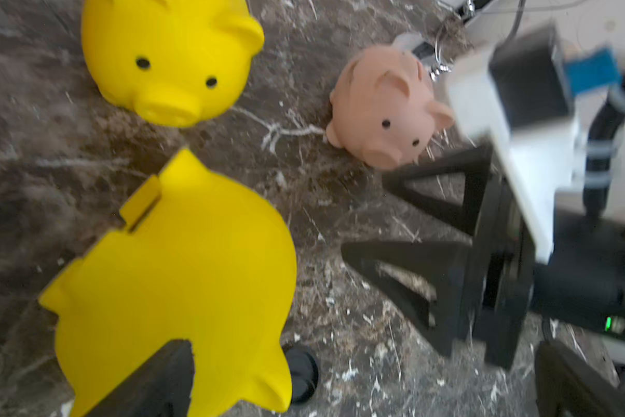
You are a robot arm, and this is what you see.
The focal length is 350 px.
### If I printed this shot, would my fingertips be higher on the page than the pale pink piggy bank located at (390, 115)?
No.

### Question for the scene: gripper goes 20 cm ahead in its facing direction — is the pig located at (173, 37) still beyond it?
No.

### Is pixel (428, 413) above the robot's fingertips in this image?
No.

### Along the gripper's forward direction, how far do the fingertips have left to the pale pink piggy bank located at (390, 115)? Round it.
9 in ahead.

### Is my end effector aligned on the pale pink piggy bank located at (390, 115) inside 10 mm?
No.

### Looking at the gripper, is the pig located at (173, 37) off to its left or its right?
Should be left.

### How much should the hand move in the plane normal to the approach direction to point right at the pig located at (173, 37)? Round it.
It's 4 in left and 2 in up in the gripper's frame.

